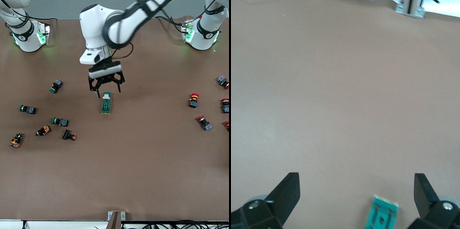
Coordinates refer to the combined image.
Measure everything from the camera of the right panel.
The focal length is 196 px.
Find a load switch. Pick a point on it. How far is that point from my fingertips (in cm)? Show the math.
Where the fingertips would meet: pixel (356, 184), depth ≈ 16.4 cm
Load switch: pixel (382, 215), depth ≈ 29.7 cm
Forward = object depth − fingertip depth = 29.7 − 16.4 = 13.3 cm
Right of the fingertips ≈ 3.1 cm
Down from the fingertips ≈ 9.8 cm
Total distance = √(forward² + right² + down²) = √(13.3² + 3.1² + 9.8²) = 16.8 cm
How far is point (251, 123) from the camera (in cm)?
42.1
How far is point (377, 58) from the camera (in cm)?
49.2
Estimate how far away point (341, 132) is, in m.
0.407
